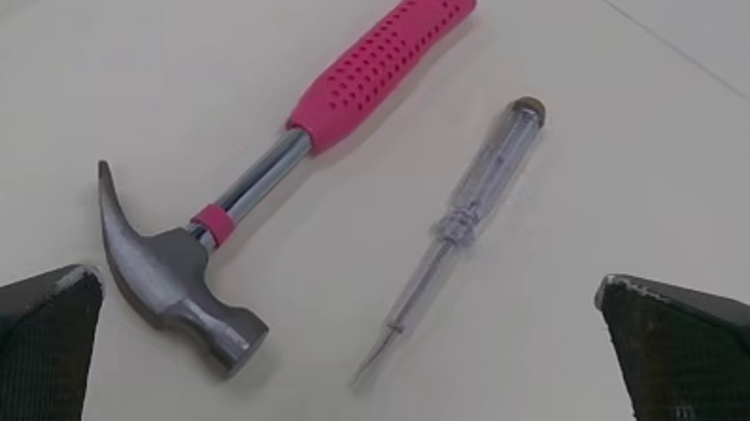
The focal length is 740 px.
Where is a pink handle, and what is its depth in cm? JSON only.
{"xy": [356, 85], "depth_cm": 25.2}
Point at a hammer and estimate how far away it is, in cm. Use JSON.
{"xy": [157, 269], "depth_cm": 21.1}
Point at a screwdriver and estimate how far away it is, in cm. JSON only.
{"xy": [497, 165], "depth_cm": 25.8}
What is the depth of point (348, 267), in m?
0.235
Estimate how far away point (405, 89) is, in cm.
27.1
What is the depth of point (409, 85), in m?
0.272
